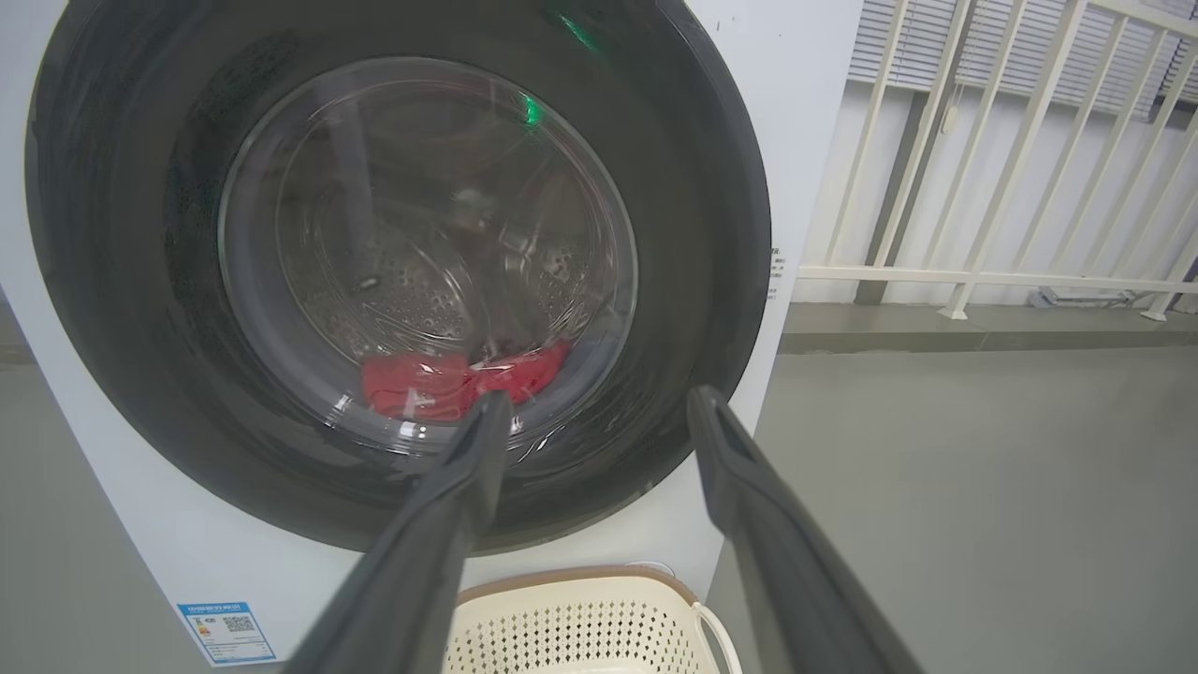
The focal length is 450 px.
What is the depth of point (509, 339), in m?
0.436
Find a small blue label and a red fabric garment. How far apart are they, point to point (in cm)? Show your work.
Small blue label: pixel (222, 623), depth ~ 44.4 cm
Red fabric garment: pixel (417, 387), depth ~ 42.5 cm
Gap across the image ~ 33.4 cm
Depth gap = 44.4 - 42.5 = 1.9 cm
Distance = sqrt(gap across the image**2 + depth gap**2) = sqrt(33.4**2 + 1.9**2) = 33.5 cm
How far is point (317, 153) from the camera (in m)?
0.315
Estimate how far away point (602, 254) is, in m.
0.374
